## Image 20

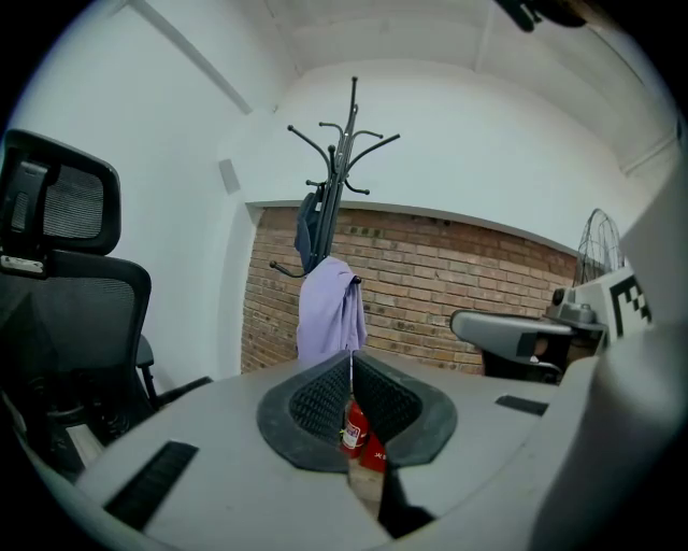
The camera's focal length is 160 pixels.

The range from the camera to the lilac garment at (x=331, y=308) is 37.1 centimeters.
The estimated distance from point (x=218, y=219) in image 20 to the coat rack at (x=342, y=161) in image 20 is 93.3 centimeters.
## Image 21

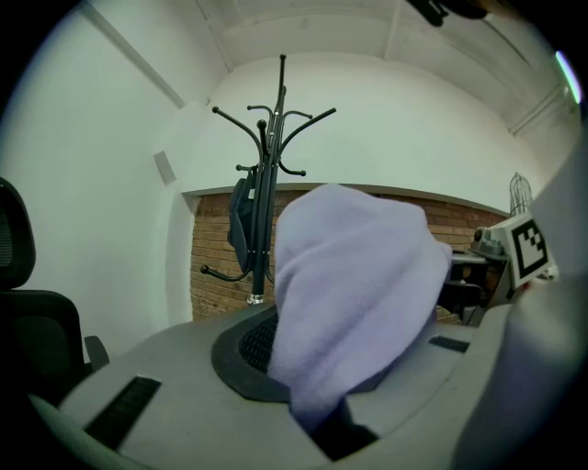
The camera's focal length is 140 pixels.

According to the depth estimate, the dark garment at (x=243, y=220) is 34.4 centimeters from the camera.
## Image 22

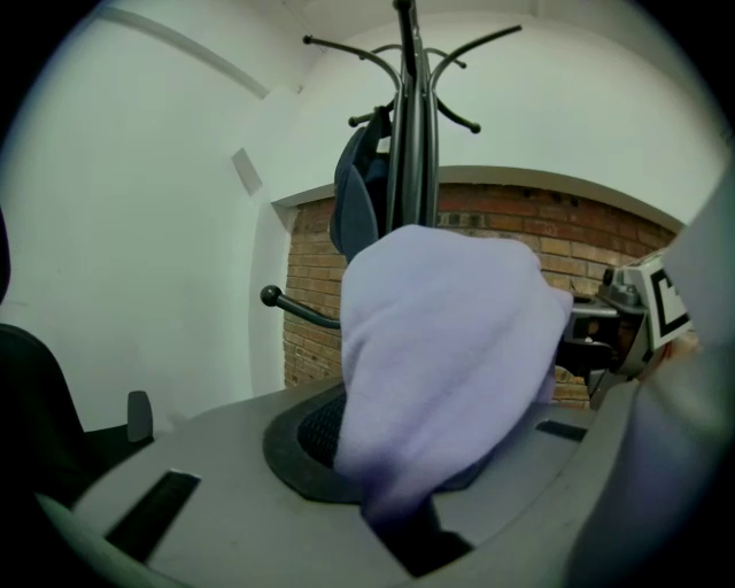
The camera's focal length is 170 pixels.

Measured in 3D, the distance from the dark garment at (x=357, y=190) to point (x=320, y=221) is 70.9 centimeters.
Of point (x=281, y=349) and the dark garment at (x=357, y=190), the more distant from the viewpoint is point (x=281, y=349).
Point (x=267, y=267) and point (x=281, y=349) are 45.7 centimeters apart.
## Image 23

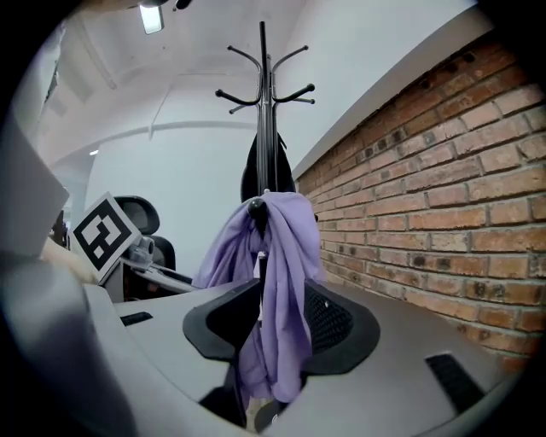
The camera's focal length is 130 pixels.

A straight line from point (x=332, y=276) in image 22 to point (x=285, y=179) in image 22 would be 51.9 centimeters long.
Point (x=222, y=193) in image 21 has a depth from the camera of 79.7 centimeters.
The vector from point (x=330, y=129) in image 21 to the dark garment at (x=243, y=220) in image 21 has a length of 68.9 centimeters.
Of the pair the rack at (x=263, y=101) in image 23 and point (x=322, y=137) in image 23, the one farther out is point (x=322, y=137) in image 23.
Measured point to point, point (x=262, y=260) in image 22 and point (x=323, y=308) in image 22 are 38.7 centimeters apart.
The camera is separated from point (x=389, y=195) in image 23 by 35.7 centimeters.
